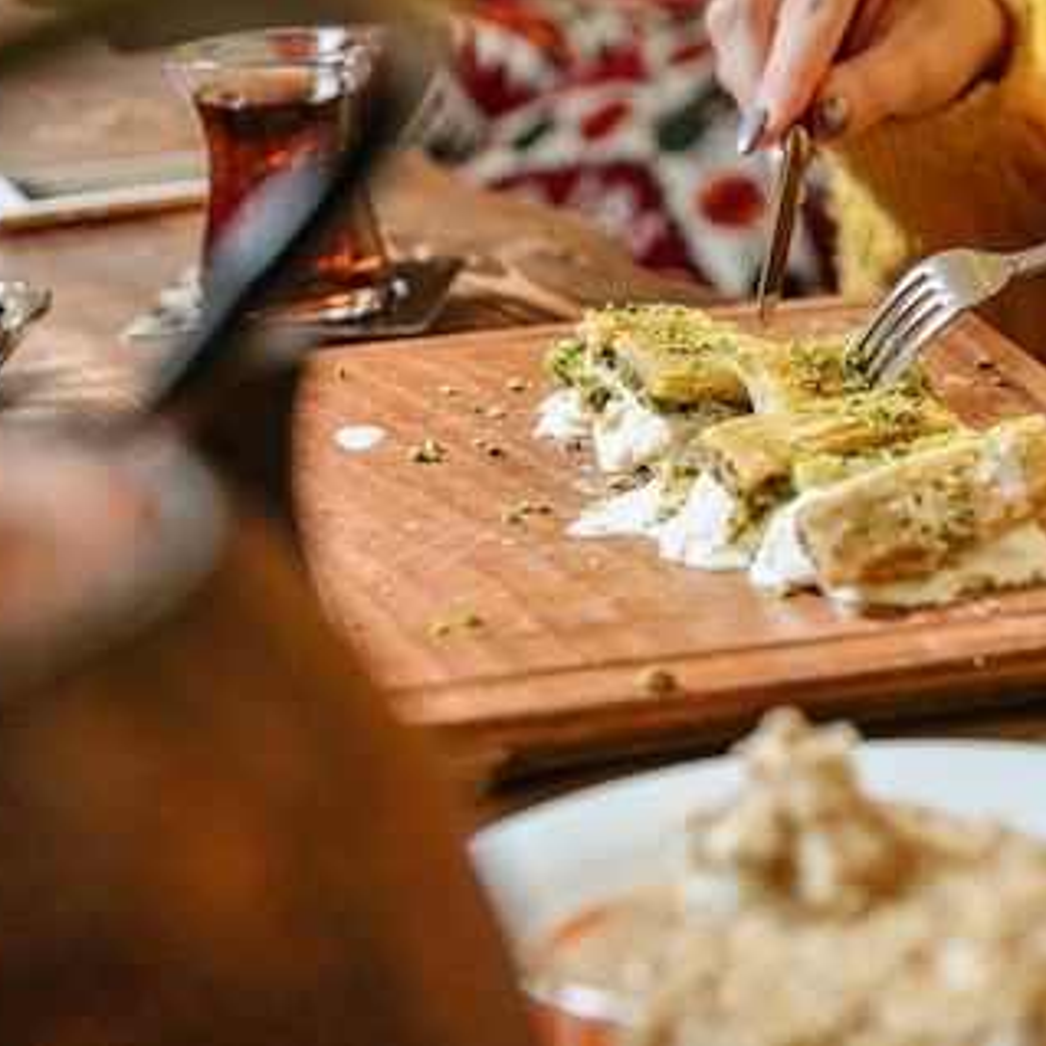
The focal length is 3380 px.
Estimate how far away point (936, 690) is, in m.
0.907
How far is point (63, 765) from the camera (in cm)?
67.8
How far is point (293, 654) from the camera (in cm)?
69.5
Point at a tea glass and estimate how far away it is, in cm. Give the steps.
Position in the image: (277, 136)
Edge pixels: (257, 31), (326, 322)
Size in the image = √((326 - 257)² + (322 - 31)²) = 299 px
Actual size ≈ 10.9 cm
Depth = focal length × actual size / size in the image = 3380 × 10.9 / 299 = 123.2 cm
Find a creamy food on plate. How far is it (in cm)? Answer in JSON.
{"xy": [801, 463], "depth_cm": 96.8}
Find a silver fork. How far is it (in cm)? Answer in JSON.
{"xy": [968, 286], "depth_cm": 109.6}
